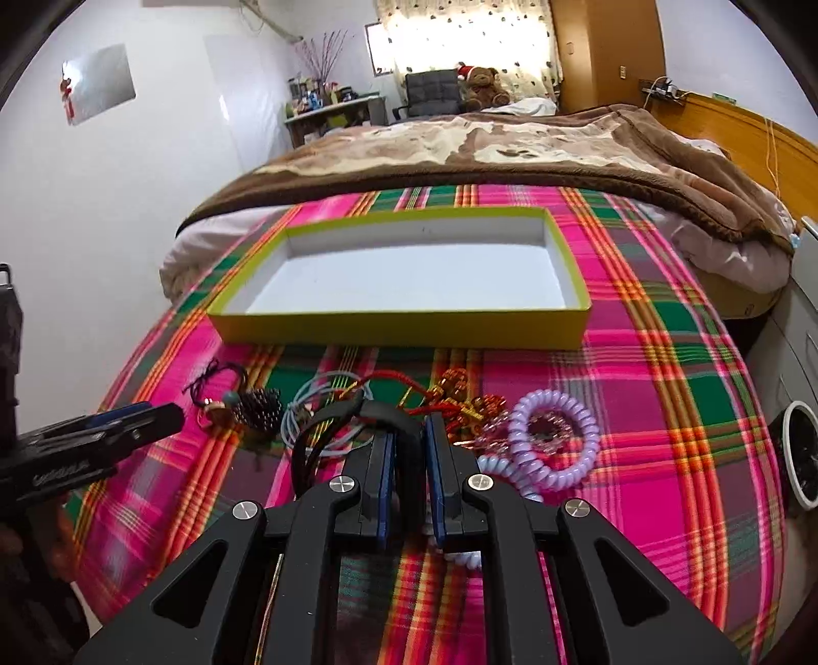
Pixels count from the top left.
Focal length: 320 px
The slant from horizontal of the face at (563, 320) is 89°.
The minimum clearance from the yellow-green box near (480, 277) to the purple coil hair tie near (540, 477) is 3.9 cm.
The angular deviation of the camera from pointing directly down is 46°.
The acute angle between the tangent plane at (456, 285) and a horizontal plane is 1°.
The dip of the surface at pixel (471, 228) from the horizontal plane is 70°.
